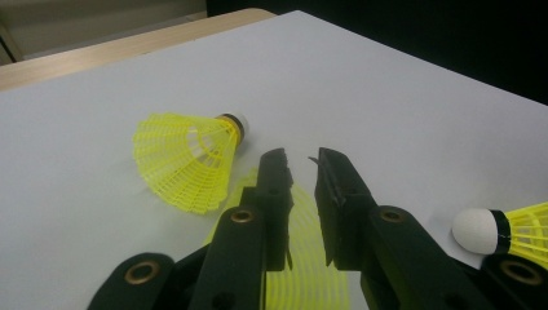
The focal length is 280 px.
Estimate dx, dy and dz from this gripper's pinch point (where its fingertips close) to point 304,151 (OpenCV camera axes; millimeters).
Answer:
(14, -10, 111)

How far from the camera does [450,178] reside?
21.7cm

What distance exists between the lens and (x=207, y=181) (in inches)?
7.35

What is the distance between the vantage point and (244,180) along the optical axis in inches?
7.83

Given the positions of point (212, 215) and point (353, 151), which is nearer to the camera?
point (212, 215)

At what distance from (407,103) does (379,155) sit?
0.315 feet

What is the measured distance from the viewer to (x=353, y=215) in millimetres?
62

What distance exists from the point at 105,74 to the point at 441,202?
321 mm

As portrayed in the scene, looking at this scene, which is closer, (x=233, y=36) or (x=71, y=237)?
(x=71, y=237)

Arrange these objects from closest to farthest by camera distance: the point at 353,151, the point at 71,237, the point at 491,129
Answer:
the point at 71,237 < the point at 353,151 < the point at 491,129

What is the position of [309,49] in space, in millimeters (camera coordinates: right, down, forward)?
(45, -135, 359)

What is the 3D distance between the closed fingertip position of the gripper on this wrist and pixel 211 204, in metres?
0.085

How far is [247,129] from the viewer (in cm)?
22.0

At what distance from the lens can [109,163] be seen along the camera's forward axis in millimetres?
200

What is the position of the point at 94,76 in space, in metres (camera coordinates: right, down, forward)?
(-0.177, -0.077, 0.274)

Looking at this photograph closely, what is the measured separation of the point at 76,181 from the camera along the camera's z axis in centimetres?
18.6

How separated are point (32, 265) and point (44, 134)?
0.366 feet

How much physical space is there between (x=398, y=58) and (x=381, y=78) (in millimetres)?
68

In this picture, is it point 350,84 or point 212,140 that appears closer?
point 212,140

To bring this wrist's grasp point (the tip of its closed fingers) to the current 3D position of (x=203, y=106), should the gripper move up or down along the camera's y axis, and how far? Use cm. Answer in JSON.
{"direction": "up", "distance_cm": 5.2}

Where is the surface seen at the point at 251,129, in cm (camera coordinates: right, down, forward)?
(-1.9, -2.1, 23.8)

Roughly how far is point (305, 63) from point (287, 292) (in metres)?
0.260

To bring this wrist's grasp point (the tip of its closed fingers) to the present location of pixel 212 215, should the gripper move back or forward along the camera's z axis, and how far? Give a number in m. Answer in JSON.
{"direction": "forward", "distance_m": 0.063}

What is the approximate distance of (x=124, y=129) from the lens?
0.225 metres

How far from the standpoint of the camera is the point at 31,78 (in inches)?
11.67

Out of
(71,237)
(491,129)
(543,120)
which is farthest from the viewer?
(543,120)

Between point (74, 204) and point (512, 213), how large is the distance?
264 millimetres
